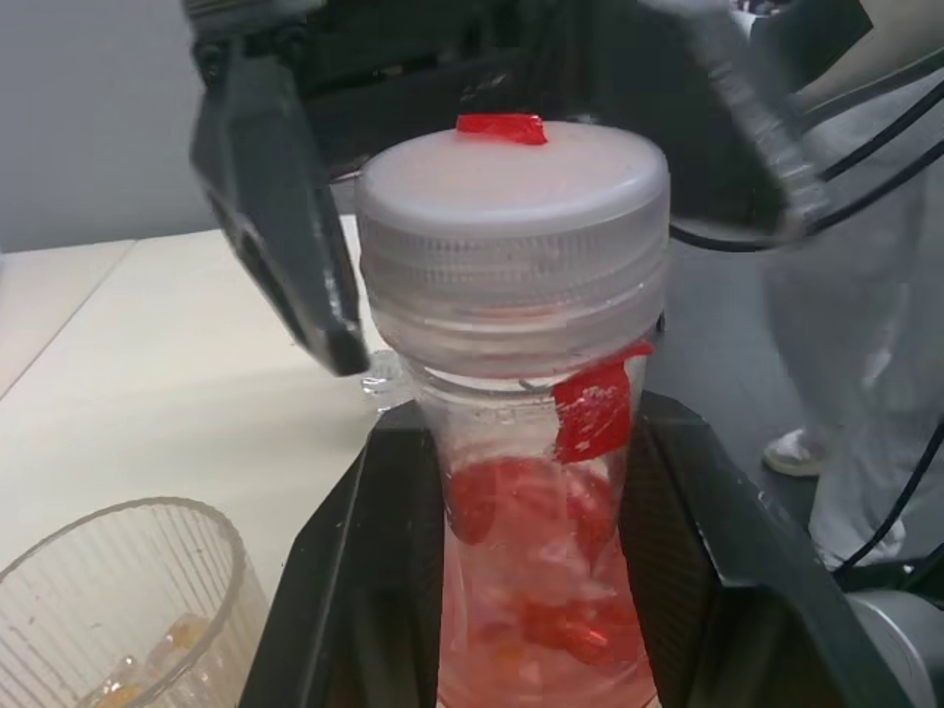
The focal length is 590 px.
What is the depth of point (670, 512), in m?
0.06
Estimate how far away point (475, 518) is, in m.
0.08
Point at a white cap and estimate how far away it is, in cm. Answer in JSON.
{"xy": [512, 258], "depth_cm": 5.6}
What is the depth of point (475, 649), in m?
0.09
